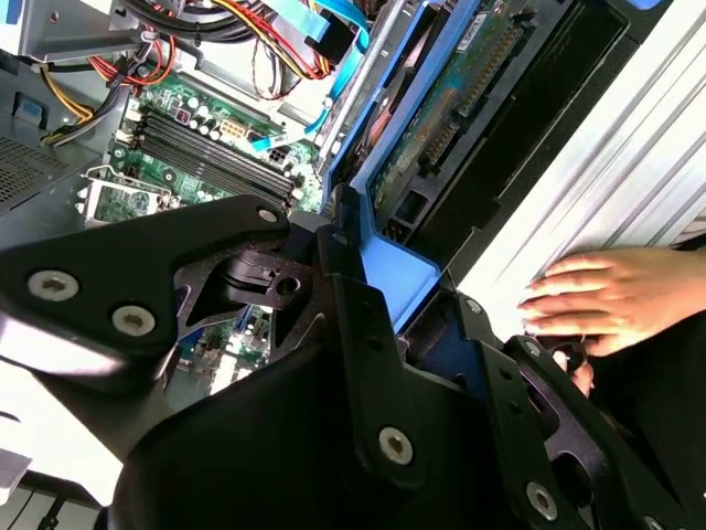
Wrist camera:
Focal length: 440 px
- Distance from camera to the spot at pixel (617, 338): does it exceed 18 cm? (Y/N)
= Y.
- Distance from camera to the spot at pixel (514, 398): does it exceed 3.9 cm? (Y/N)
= Y.
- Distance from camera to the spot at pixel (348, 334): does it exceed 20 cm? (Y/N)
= N.
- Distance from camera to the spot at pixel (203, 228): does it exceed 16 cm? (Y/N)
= N.
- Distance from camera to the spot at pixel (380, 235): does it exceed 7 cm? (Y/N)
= Y.
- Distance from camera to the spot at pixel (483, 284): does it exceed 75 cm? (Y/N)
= N.
